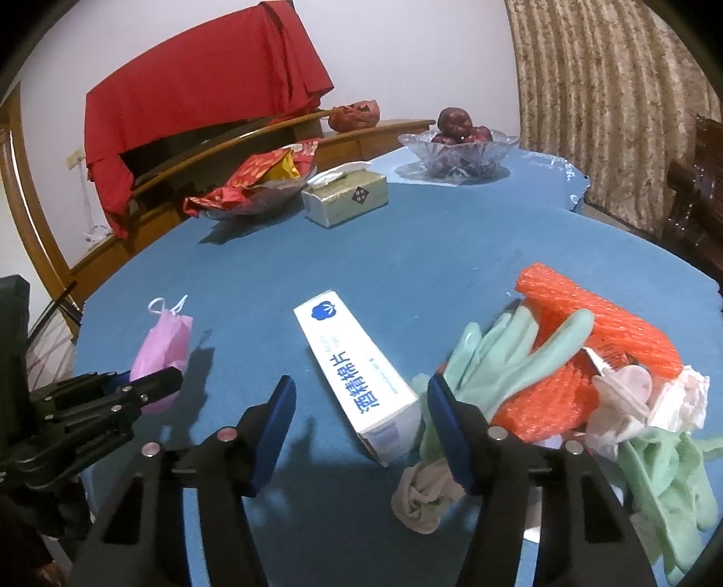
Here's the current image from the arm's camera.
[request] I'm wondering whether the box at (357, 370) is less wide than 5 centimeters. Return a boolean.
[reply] True
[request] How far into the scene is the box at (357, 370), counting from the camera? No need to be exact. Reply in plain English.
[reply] 13 centimeters, roughly.
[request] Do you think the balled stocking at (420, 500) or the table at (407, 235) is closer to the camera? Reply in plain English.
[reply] The balled stocking.
